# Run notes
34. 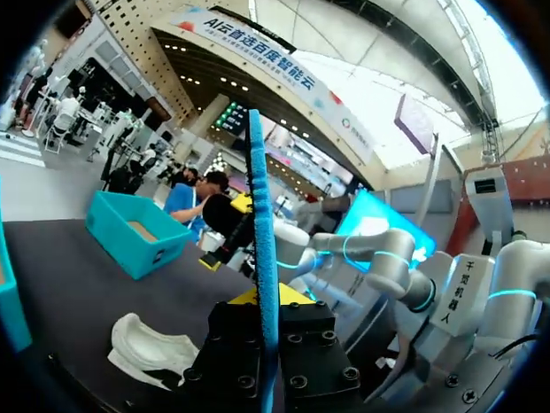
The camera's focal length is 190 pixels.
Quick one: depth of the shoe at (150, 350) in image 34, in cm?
19 centimetres
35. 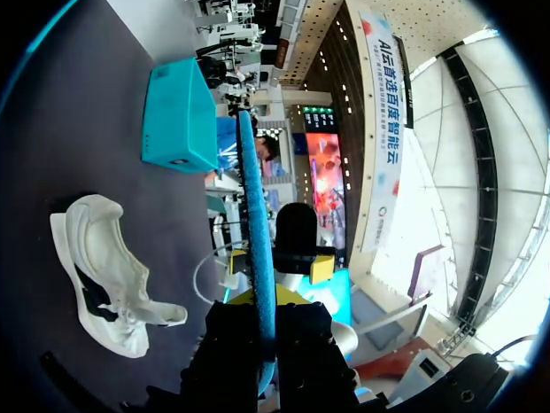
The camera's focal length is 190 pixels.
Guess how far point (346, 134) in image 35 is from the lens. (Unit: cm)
671 centimetres
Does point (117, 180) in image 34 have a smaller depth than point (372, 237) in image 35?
yes
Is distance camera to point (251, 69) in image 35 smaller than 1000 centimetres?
yes
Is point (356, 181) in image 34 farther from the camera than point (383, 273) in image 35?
yes
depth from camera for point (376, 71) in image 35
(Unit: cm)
449 centimetres
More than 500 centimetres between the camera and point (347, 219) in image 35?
yes
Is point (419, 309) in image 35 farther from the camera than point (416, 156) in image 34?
no
